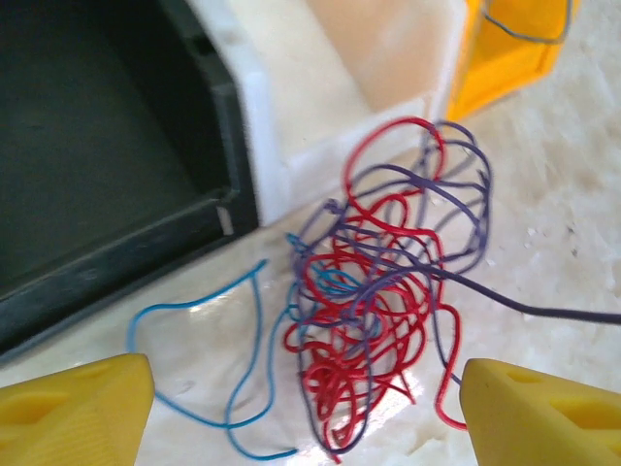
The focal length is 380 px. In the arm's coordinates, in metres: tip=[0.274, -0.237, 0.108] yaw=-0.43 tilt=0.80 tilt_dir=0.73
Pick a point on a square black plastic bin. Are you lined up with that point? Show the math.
Square black plastic bin: pixel (123, 159)
Going straight down, the gripper lands at: (229, 357)
Error right in the picture ~ -0.056 m
Error up in the picture ~ 0.090 m
Picture right, in the arm's axes = (cos(yaw), sin(yaw)) = (cos(-0.43), sin(-0.43)) = (0.909, -0.417)
Picture up, in the arm's axes = (-sin(yaw), cos(yaw)) = (0.417, 0.909)
Move = error right * picture right + error up * picture up = -0.056 * (0.909, -0.417) + 0.090 * (0.417, 0.909) = (-0.013, 0.105) m
New position = tip + move = (0.274, -0.237) + (-0.013, 0.105) = (0.261, -0.132) m
Distance to move = sqrt((-0.013)**2 + 0.105**2) = 0.106 m
Lined up (within 0.02 m)? 0.106 >= 0.02, so no
